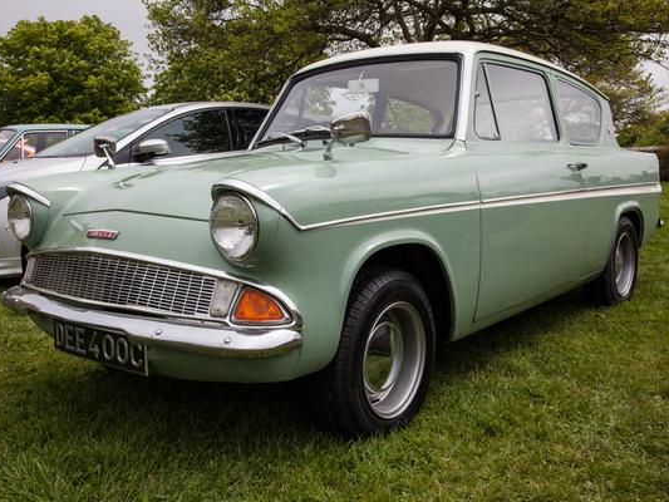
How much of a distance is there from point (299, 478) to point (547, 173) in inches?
84.9

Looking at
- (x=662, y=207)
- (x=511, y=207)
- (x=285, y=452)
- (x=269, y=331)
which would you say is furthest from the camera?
(x=662, y=207)

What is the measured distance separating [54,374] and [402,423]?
71.4 inches

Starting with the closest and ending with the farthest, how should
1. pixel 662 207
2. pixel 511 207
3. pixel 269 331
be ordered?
pixel 269 331 < pixel 511 207 < pixel 662 207

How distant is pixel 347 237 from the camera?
218cm

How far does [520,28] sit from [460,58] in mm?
9610

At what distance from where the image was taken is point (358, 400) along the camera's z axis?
7.49 feet

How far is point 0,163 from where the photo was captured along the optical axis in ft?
19.1

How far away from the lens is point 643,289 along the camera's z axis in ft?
16.4

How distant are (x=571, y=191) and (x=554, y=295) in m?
0.62

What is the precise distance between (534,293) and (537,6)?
920cm

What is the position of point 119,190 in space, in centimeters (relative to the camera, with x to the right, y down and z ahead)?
(-87, -25, 253)

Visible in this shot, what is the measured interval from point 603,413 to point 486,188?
1.11 m

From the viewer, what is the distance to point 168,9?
12976 millimetres

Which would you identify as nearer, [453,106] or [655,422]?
[655,422]

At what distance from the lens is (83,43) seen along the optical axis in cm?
3371

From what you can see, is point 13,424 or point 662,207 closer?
point 13,424

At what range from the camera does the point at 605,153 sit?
4.23 meters

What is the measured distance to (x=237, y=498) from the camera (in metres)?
2.04

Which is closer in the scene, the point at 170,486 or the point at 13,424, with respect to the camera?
the point at 170,486

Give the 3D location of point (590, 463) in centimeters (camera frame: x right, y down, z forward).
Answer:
(94, 78, 226)

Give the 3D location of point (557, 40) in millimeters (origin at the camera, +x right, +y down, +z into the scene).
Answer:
(4149, -3904, 11415)

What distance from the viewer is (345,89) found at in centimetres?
347
